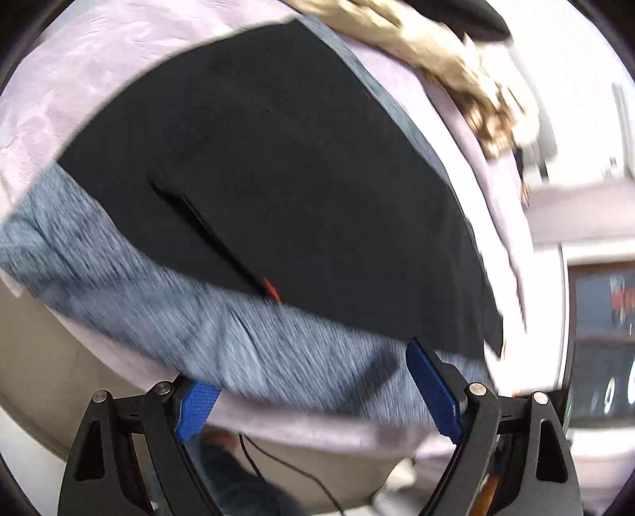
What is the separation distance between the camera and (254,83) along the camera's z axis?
0.427 feet

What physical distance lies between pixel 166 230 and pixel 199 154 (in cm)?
4.3

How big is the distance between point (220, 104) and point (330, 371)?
16.7 centimetres

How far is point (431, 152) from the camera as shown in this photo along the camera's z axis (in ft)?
0.943

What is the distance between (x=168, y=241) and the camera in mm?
100

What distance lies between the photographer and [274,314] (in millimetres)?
119

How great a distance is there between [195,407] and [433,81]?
58.5 cm

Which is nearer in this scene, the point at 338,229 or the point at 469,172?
the point at 338,229

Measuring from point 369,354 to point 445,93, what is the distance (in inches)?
22.05

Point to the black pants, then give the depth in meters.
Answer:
(297,178), 0.145 meters

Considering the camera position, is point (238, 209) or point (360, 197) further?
point (360, 197)

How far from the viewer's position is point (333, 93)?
177 mm

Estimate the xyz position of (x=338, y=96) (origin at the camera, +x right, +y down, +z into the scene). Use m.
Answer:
(0.018, -0.153, 0.180)

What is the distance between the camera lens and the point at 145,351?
0.080 meters

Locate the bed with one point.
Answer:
(99, 99)

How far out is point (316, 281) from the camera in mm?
140

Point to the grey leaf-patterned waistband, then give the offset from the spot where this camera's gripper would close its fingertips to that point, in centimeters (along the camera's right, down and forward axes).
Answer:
[254,349], offset (-2.9, 0.2, -2.6)

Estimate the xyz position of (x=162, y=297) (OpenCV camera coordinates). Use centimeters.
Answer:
(-6.9, 1.3, 9.2)

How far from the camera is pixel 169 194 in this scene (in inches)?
4.00

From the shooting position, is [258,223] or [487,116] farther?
[487,116]
